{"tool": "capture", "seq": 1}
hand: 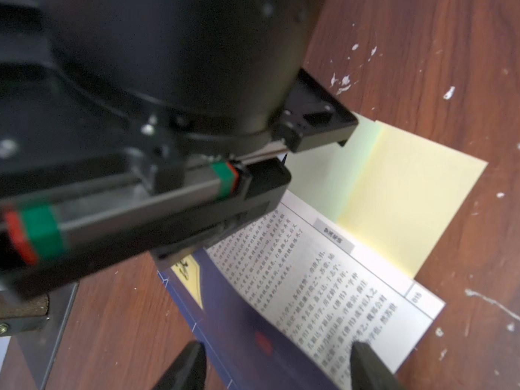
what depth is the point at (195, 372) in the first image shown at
0.076 metres

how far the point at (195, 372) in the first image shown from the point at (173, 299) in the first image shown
0.171 metres

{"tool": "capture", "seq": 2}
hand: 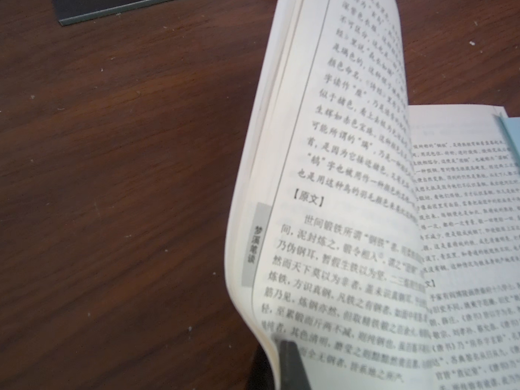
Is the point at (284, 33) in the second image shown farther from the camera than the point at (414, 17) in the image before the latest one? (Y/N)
N

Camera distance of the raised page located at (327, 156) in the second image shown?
0.095 metres

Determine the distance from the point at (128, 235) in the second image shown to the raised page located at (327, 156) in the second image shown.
0.122 metres

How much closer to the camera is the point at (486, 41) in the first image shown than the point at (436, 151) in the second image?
0.034 metres

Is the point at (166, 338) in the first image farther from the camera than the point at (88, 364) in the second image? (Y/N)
Y

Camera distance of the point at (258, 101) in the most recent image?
0.094 metres

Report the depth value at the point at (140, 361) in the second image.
0.132 metres

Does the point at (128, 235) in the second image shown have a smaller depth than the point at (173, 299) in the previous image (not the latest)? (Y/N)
Y

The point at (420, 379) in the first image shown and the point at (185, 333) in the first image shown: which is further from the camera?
The point at (185, 333) in the first image shown

